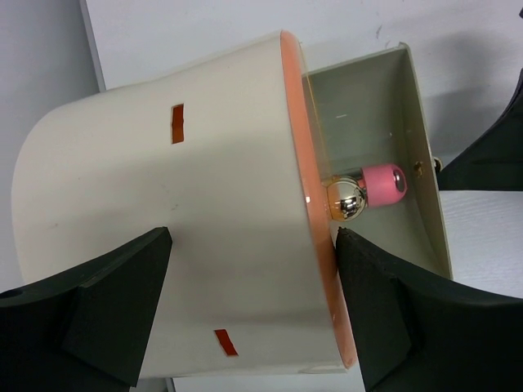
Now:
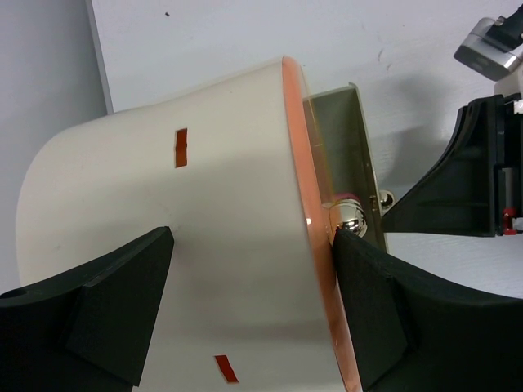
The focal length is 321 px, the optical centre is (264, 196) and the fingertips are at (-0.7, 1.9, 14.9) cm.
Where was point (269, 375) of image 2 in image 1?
[268, 351]
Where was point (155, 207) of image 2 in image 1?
[154, 189]
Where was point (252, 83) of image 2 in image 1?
[250, 59]
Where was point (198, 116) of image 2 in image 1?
[194, 92]
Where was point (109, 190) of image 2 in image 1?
[105, 171]
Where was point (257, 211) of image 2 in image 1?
[257, 192]
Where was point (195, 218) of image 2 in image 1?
[194, 200]
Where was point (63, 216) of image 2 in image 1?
[59, 198]
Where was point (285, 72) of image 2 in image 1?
[284, 47]
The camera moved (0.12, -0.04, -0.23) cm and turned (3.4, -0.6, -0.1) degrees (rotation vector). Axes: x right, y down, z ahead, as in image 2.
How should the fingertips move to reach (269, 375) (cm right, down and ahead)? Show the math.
Match in image 1: (268, 351)
Lens distortion: small
Corrected for the turn = (268, 351) rotated by (-3.4, 0.6, 0.1) degrees = (271, 375)
Disparity in x = 271 - 269 = 2 px, too small to triangulate
Depth by eye ~ 15.7 cm
Right of the camera ~ 0.2 cm
Down from the camera ~ 8.9 cm
Offset = (right, down, depth) - fingertips = (0.2, 8.9, 15.7) - (-0.7, 1.9, 14.9) = (0.9, 7.0, 0.8) cm
Between the fingers? no
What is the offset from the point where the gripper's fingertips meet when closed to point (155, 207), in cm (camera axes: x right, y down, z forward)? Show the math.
Match in image 1: (154, 189)
Lens distortion: small
Corrected for the turn = (154, 189) rotated by (-3.4, 0.6, 0.1) degrees = (158, 208)
Disparity in x = 158 - 155 = 3 px, too small to triangulate
Depth by eye ~ 15.2 cm
Right of the camera = (x - centre x) * depth / focal length = (155 - 264) * 15.2 / 321 = -5.2 cm
Down from the camera = (y - centre y) * depth / focal length = (207 - 196) * 15.2 / 321 = 0.5 cm
Offset = (right, down, depth) - fingertips = (-5.2, 0.5, 15.2) - (-0.7, 1.9, 14.9) = (-4.5, -1.4, 0.3) cm
Between the fingers? maybe
